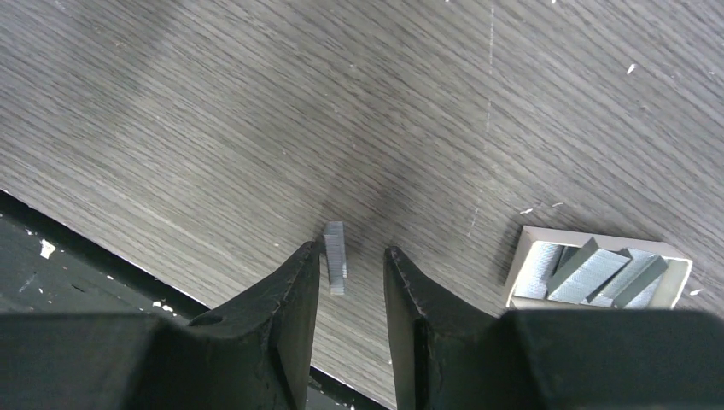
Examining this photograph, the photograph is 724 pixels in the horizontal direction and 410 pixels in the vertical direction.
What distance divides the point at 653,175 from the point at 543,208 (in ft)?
0.127

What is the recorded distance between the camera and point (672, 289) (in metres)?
0.132

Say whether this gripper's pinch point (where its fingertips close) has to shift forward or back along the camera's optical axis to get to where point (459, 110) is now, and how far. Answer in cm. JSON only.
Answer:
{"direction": "back", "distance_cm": 2.2}

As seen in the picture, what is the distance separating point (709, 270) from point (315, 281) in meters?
0.152

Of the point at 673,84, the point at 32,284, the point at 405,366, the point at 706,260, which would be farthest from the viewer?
the point at 32,284

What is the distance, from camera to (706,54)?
4.57 inches

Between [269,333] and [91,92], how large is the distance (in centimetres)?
12.7

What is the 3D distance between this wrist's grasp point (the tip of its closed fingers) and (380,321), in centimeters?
3.6

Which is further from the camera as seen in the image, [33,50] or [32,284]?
[32,284]

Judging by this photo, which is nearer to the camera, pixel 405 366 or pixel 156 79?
pixel 405 366

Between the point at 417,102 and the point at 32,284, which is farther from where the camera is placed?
the point at 32,284

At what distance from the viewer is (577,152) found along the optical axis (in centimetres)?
13.0

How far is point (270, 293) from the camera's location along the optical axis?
0.303 ft

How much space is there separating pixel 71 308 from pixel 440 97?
191 millimetres

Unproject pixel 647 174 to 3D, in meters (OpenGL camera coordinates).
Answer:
(0.104, 0.013, -0.131)

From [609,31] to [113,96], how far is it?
17.2 cm

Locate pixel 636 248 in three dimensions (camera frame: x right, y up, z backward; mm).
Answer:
(98, -13, -128)

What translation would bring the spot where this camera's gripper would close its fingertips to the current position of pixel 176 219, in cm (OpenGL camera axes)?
(-7.2, 1.4, -0.3)

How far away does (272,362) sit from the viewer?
0.066 m

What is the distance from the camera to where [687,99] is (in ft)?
0.396

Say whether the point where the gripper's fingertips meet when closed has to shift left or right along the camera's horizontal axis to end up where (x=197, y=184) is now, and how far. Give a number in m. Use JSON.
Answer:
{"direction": "left", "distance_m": 0.060}

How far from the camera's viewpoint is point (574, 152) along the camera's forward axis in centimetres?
13.0

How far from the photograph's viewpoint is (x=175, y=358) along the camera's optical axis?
0.038 metres

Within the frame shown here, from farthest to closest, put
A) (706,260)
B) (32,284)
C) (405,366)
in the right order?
(32,284), (706,260), (405,366)

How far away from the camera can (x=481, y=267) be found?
149 millimetres

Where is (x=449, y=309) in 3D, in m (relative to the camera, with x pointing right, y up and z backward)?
(0.020, -0.022, -0.082)

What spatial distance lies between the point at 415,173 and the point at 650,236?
0.304ft
